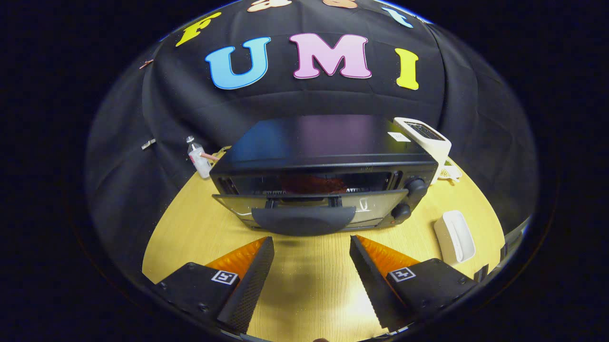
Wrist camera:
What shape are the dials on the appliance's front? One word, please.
Round

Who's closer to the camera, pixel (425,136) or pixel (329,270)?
pixel (329,270)

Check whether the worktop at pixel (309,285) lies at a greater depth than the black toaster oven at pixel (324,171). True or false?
true

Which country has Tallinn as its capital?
Estonia

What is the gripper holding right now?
Nothing, it's empty.

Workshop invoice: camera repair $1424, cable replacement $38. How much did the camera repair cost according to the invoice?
The camera repair cost $1424.

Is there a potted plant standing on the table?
No, there is no potted plant on the table.

